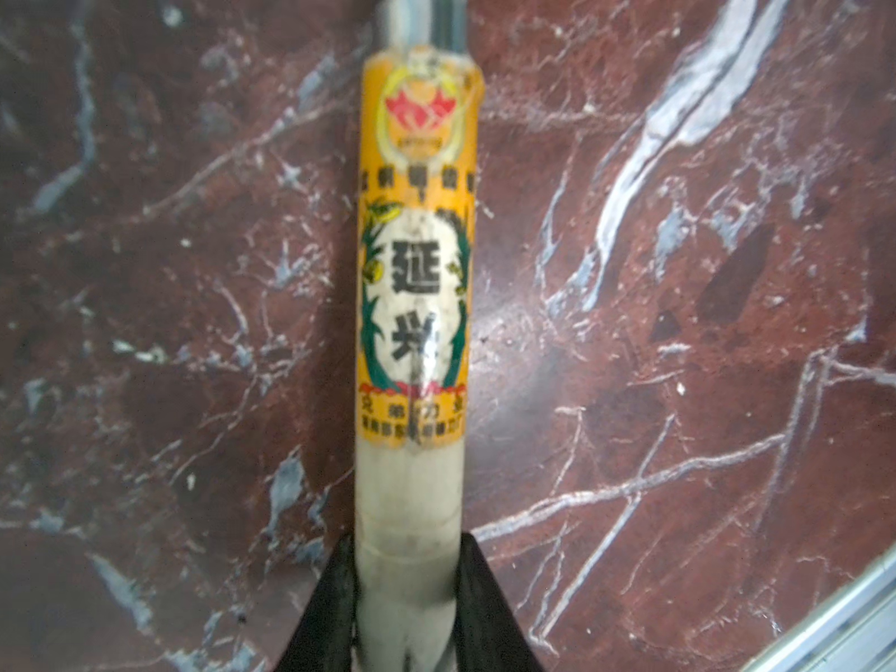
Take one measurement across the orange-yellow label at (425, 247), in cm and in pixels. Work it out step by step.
Physical span ≈ 2.1 cm
Opposite edges: (358, 244), (472, 250)
Apparent span = √((472 - 358)² + (250 - 244)²) = 114 px
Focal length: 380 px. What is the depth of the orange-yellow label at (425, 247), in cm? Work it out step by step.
Distance = focal length × physical span / apparent span = 380 × 2.1 / 114 = 7.0 cm
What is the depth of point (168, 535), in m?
0.09
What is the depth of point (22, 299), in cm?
7.3
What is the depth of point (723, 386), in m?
0.11
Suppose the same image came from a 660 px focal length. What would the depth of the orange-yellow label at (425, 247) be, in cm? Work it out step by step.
Distance = focal length × physical span / apparent span = 660 × 2.1 / 114 = 12.2 cm
